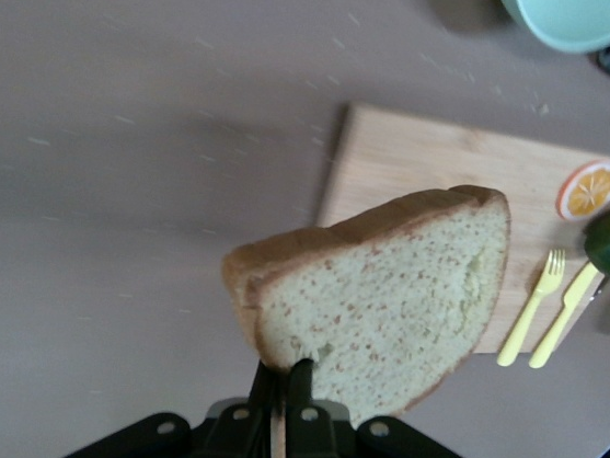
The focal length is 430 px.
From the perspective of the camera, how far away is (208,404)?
43.5 cm

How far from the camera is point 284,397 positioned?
150mm

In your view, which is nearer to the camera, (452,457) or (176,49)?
(452,457)

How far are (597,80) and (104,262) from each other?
41.3cm

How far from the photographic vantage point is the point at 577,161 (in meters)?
0.350

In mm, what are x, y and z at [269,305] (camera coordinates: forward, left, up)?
(134, 11, -24)

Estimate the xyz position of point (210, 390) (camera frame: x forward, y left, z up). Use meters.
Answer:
(0.424, 0.094, -0.161)

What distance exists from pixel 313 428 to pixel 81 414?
38.6 cm

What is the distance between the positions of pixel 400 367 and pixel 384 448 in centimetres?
9.7

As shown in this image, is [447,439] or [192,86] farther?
[447,439]

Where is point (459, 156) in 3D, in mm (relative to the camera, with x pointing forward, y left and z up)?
(325, -120, 56)

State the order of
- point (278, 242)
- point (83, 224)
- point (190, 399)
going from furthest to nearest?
point (190, 399) → point (83, 224) → point (278, 242)

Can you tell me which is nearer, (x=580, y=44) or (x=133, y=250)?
(x=580, y=44)

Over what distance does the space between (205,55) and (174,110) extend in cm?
4.1

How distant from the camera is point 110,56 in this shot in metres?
0.256

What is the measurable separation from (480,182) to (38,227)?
1.102 ft

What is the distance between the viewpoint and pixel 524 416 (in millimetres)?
579

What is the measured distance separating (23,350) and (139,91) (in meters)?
0.242

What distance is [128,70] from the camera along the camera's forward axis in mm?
262

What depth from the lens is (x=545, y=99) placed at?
32.9cm

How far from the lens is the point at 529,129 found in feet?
1.117

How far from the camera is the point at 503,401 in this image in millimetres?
547

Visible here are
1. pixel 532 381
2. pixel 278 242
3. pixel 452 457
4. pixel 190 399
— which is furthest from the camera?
pixel 532 381
